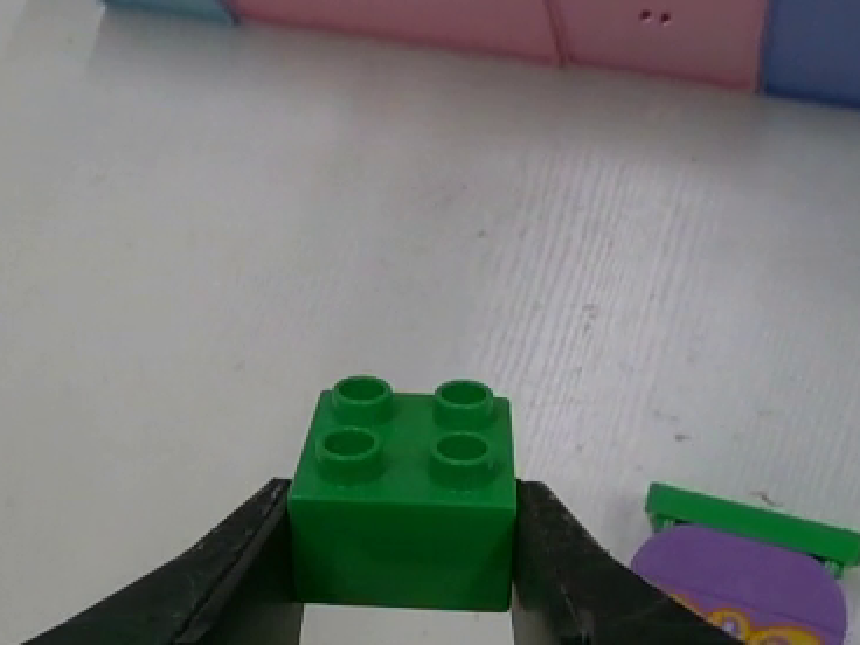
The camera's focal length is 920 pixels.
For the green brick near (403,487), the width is 32 millimetres.
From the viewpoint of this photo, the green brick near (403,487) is 132 millimetres away.
